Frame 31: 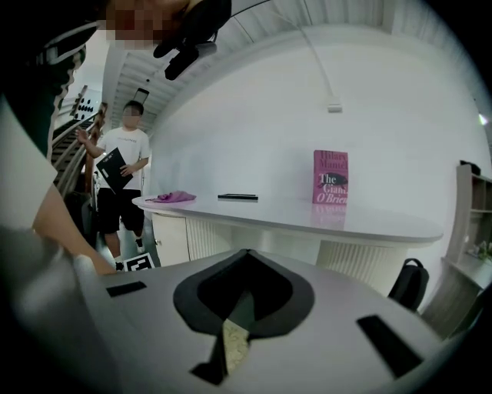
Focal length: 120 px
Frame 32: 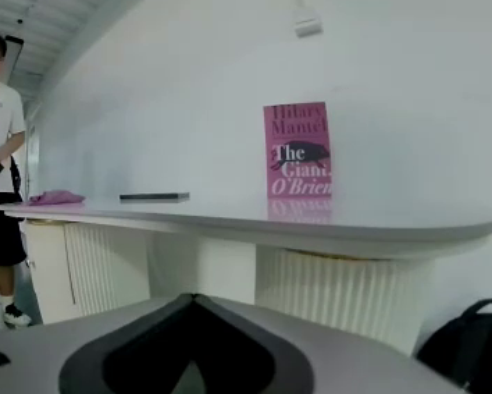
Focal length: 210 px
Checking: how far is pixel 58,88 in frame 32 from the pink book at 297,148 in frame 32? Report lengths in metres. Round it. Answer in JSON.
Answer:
{"estimate_m": 2.54}
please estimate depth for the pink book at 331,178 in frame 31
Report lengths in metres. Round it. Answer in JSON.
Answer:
{"estimate_m": 0.45}
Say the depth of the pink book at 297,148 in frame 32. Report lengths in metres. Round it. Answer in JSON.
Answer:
{"estimate_m": 0.53}
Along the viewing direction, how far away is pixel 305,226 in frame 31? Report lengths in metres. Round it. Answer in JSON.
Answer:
{"estimate_m": 0.18}
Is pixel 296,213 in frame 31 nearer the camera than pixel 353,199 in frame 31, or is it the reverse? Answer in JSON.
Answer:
{"estimate": "pixel 296,213 in frame 31"}
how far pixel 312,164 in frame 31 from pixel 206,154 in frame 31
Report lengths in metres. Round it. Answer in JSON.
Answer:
{"estimate_m": 0.91}
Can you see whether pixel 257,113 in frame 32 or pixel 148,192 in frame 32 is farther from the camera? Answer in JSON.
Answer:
{"estimate": "pixel 148,192 in frame 32"}
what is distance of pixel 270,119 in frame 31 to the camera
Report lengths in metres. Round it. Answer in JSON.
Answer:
{"estimate_m": 0.72}
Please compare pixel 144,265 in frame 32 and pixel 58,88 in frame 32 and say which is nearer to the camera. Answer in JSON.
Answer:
{"estimate": "pixel 144,265 in frame 32"}
